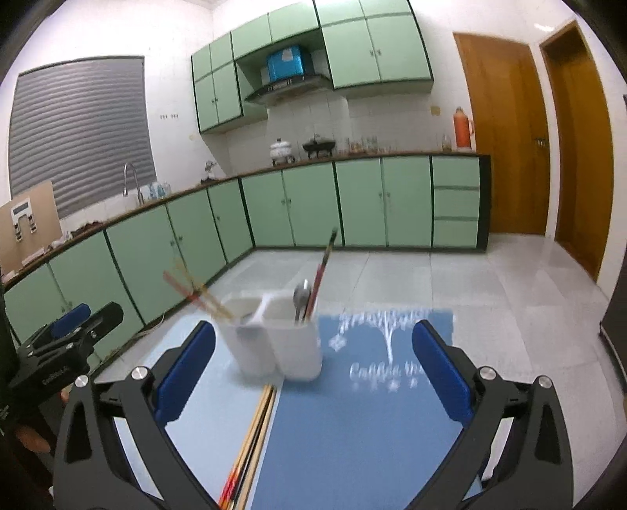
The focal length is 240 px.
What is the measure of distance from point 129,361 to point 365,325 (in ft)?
4.75

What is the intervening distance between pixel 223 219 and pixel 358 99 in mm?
1681

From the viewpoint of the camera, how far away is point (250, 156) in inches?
101.27

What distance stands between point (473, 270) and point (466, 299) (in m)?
0.37

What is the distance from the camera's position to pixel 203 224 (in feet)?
5.73

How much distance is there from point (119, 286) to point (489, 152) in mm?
3082

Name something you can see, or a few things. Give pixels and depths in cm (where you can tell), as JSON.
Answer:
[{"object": "white two-compartment utensil holder", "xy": [274, 341], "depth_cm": 31.0}, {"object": "dark chopstick", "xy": [323, 267]}, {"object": "metal spoon", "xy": [302, 296]}, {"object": "darker blue mat", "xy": [372, 424], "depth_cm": 25.1}]

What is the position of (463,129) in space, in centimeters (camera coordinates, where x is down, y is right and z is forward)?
(-94.9, 111.0, 135.2)

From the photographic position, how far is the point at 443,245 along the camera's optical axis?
167.7 centimetres

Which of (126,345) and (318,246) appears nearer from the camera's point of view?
(126,345)

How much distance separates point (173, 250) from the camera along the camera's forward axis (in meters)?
1.48

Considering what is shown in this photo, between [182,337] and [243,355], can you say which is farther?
[182,337]

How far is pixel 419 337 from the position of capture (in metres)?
0.10

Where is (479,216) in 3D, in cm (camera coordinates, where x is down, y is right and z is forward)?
(-29.7, 122.3, 146.2)

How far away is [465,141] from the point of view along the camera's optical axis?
1387mm

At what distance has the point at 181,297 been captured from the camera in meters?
1.55

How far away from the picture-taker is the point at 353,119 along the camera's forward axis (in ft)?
6.56

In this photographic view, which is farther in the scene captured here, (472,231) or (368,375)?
(472,231)
